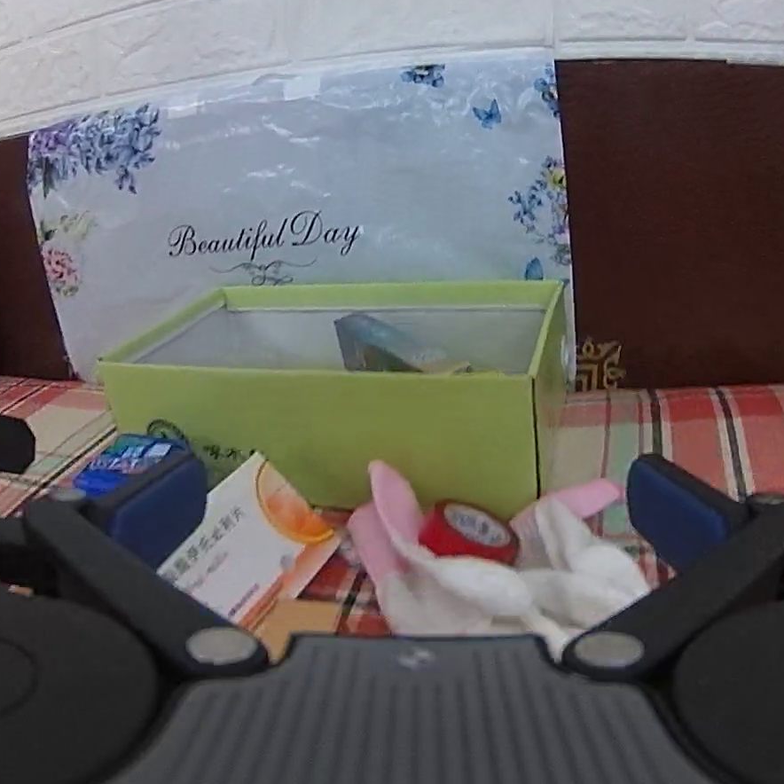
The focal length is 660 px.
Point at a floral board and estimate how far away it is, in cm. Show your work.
Location: (288, 219)
Opposite edges: (280, 78), (321, 283)
Span in the image = √((321 - 280)² + (283 - 78)²) = 209 px
Real span ≈ 16.3 cm
Depth = focal length × real span / span in the image = 660 × 16.3 / 209 = 51.5 cm
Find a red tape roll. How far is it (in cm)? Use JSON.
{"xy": [470, 534], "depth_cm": 29.1}
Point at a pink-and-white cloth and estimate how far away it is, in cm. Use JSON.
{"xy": [500, 577], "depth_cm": 23.4}
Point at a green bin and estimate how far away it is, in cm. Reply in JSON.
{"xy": [324, 423], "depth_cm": 34.6}
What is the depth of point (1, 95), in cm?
56.1
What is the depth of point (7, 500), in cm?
39.1
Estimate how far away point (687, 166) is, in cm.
42.8
